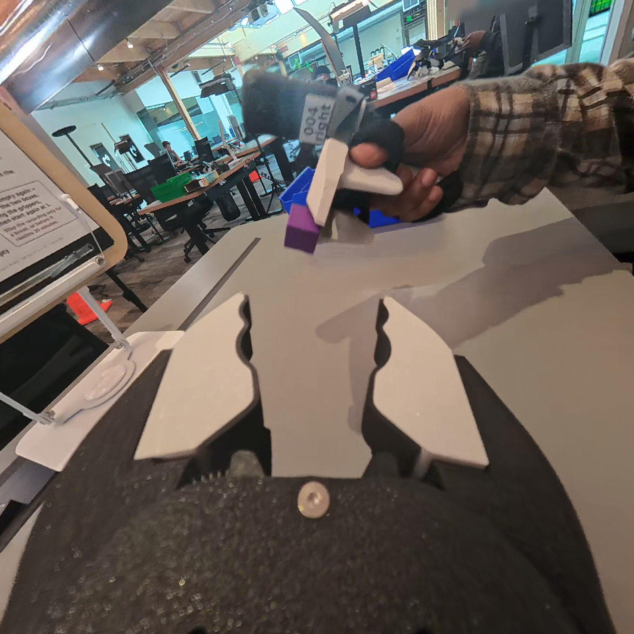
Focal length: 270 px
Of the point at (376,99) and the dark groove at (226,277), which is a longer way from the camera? The point at (376,99) is the more distant one.
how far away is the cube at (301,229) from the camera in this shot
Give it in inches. Approximately 6.4 in.
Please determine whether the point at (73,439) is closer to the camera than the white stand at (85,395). yes
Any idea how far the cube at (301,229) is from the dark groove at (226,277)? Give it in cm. Around 46.3 cm, point to point.
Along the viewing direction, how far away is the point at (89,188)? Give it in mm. 3322 mm.
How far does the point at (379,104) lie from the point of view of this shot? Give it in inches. 55.1 in or so.
